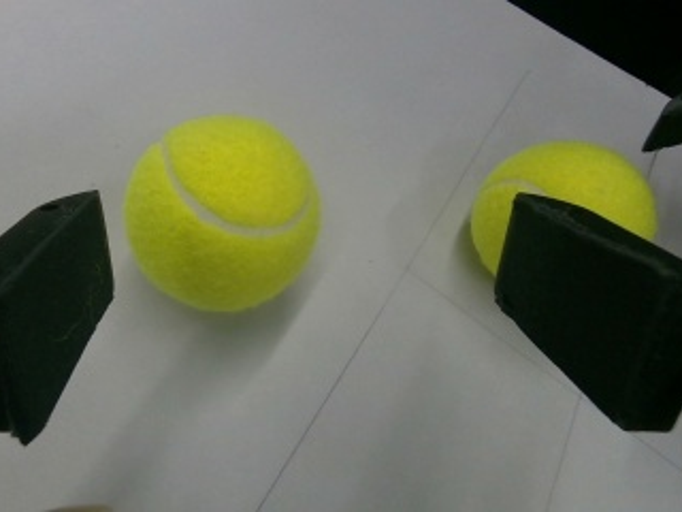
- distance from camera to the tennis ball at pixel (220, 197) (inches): 5.2
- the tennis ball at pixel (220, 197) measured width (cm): 6.1
